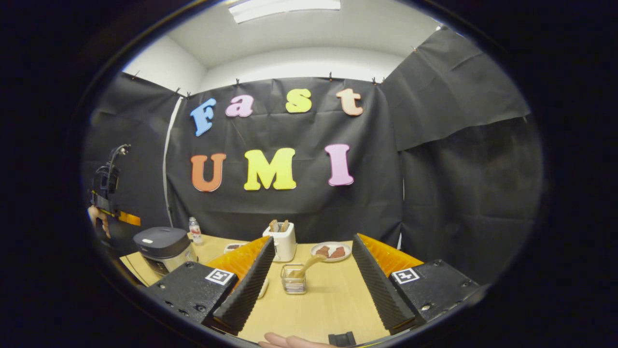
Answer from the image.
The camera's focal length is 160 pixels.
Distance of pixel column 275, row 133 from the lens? about 104.6 cm
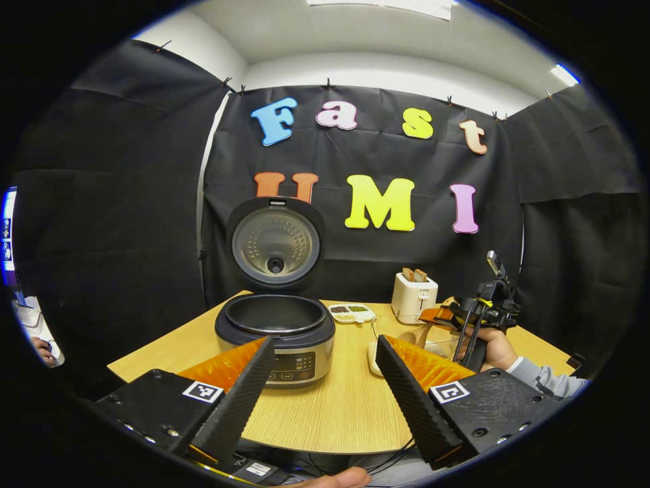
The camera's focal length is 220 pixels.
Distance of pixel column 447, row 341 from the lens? about 46.2 cm
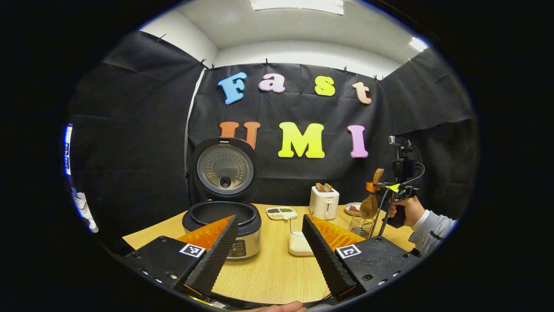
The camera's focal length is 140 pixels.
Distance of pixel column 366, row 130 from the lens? about 87.7 cm
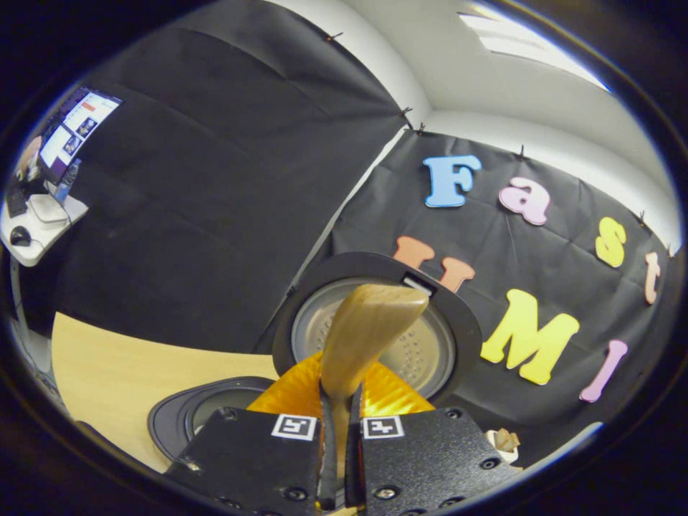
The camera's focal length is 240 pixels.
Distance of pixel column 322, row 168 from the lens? about 91.4 cm
